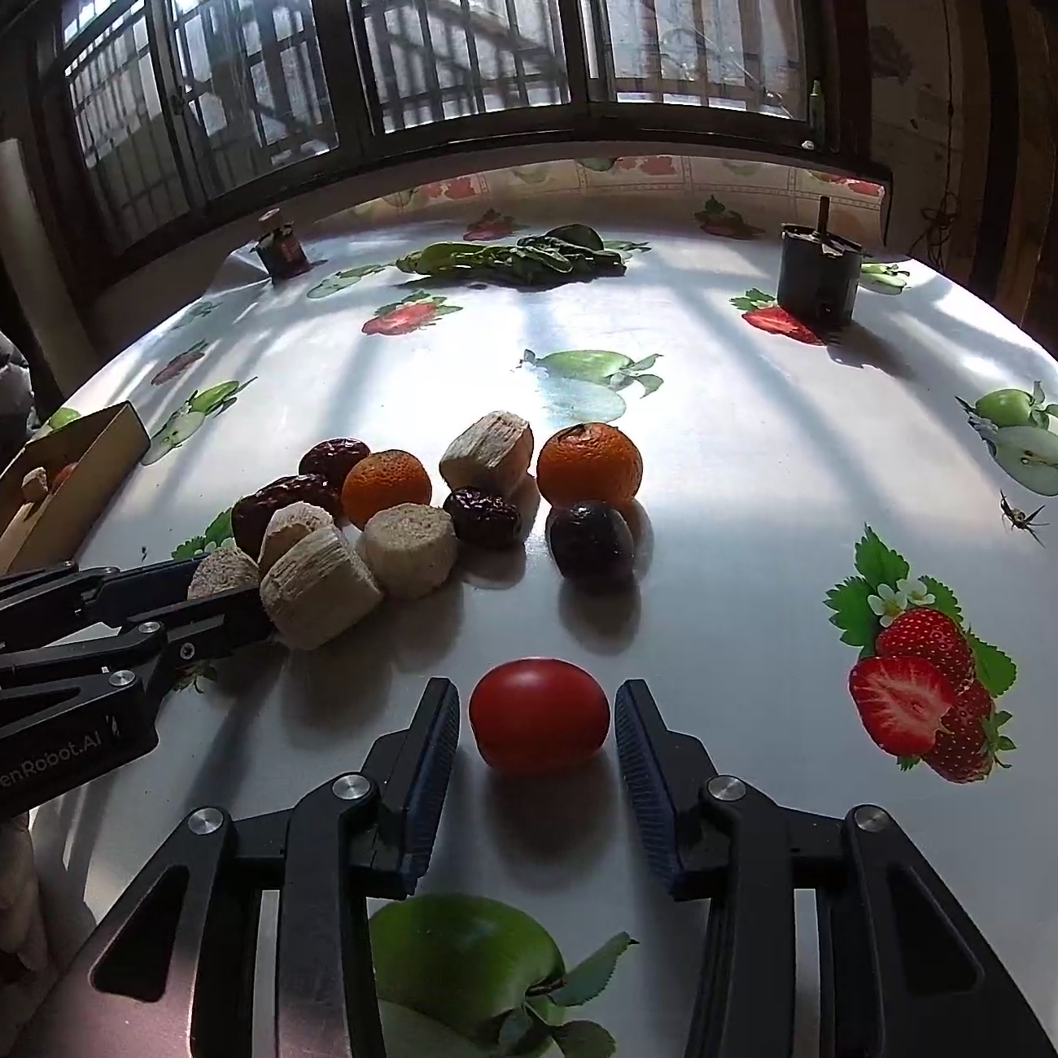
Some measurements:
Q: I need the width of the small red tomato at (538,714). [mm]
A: 32mm
